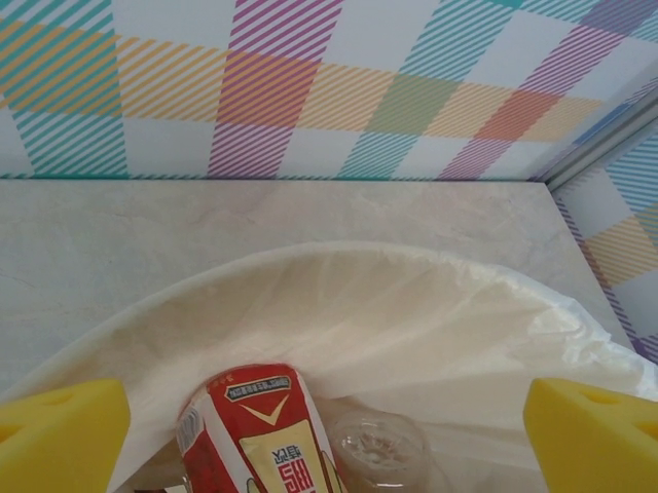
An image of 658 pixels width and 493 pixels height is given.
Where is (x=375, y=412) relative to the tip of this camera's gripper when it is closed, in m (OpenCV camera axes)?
(0.033, 0.070, 0.163)

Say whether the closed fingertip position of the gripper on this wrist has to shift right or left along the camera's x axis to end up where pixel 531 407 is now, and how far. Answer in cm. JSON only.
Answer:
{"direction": "right", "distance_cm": 4.7}

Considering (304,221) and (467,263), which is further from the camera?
(304,221)

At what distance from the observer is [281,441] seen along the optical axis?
0.641ft

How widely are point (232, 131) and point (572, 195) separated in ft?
1.99

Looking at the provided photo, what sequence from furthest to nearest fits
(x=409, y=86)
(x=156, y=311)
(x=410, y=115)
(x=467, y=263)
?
(x=410, y=115) → (x=409, y=86) → (x=467, y=263) → (x=156, y=311)

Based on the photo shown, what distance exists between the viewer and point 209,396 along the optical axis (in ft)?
0.67

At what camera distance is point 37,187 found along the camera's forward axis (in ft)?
1.31

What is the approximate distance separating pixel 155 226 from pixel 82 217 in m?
0.07

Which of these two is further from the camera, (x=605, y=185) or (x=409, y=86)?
(x=605, y=185)

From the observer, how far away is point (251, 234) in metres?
0.46

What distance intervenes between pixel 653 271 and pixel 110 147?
2.484 ft

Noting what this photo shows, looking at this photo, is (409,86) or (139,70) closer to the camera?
(139,70)

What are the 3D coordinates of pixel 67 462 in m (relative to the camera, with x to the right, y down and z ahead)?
(-0.046, 0.038, 0.071)

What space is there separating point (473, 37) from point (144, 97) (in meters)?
0.32

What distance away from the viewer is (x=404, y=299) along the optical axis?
0.512 feet

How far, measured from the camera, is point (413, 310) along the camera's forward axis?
16.5 centimetres

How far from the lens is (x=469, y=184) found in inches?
25.07

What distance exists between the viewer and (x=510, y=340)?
16.3cm

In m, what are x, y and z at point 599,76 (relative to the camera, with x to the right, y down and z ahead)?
(0.352, -0.218, 0.507)

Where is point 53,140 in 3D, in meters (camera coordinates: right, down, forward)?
(-0.258, -0.103, 0.383)

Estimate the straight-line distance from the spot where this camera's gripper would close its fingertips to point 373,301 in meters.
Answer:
0.07

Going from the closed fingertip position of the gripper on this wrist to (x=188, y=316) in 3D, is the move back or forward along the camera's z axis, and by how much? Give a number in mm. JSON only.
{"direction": "forward", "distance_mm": 20}

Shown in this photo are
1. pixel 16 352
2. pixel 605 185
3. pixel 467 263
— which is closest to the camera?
pixel 467 263

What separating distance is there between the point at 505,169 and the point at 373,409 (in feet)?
1.79

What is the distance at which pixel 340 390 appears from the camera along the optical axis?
0.832ft

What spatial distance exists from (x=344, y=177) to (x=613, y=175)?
449mm
